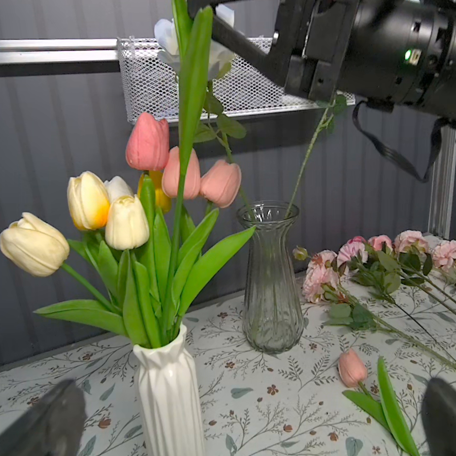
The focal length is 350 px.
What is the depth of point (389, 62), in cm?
19.6
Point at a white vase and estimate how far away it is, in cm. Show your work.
Location: (164, 376)
Edges: (143, 422), (200, 414)
Size in pixels = √((200 − 143)² + (422 − 414)²) = 58 px
Actual size ≈ 5.5 cm
Depth = focal length × actual size / size in pixels = 350 × 5.5 / 58 = 33.2 cm
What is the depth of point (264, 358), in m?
0.548
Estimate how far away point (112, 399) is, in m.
0.495
